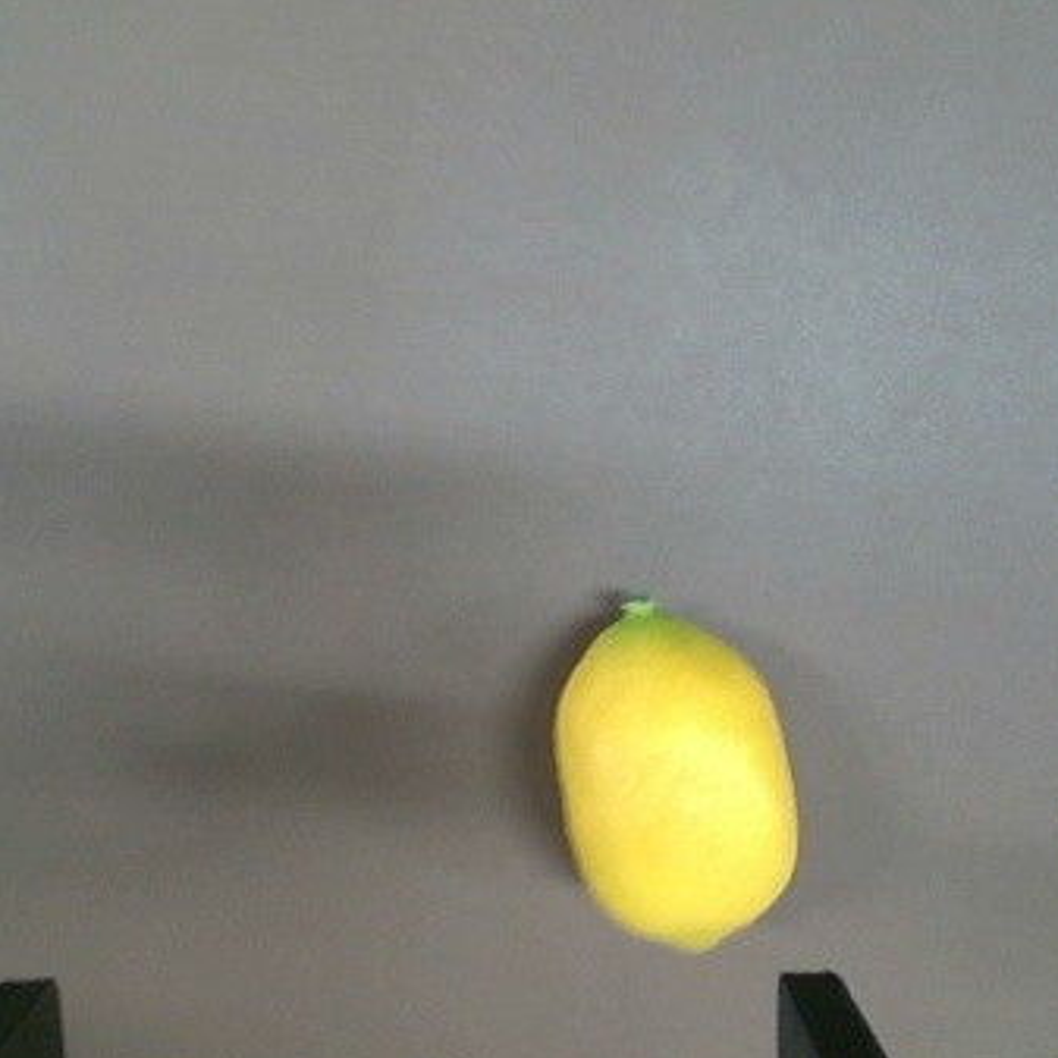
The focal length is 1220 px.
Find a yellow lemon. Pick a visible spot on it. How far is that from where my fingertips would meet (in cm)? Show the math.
Where the fingertips would meet: at (423, 993), depth ≈ 16.4 cm
Yellow lemon: at (679, 783), depth ≈ 28.4 cm
Forward = object depth - fingertip depth = 28.4 - 16.4 = 12.0 cm
Right of the fingertips ≈ 5.2 cm
Down from the fingertips ≈ -0.6 cm
Total distance = √(forward² + right² + down²) = √(12.0² + 5.2² + (-0.6)²) = 13.1 cm
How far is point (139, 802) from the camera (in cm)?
35.0
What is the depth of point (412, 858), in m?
0.348
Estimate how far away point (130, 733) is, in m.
0.347
